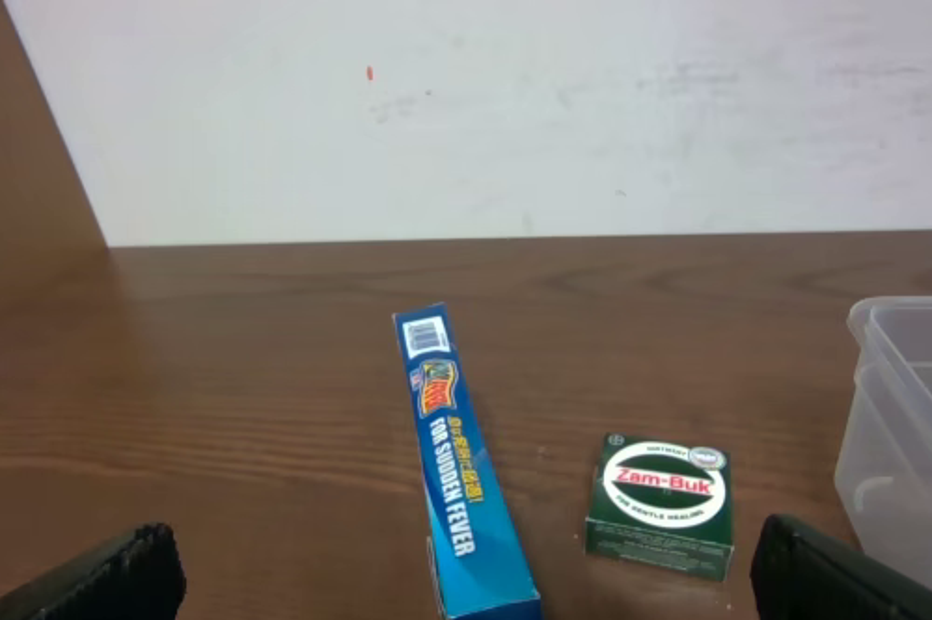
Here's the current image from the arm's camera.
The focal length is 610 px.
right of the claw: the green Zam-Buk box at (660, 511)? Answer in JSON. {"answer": true}
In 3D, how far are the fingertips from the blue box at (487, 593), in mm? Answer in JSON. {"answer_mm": 72}
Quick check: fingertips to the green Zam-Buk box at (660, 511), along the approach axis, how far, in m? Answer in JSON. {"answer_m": 0.139}
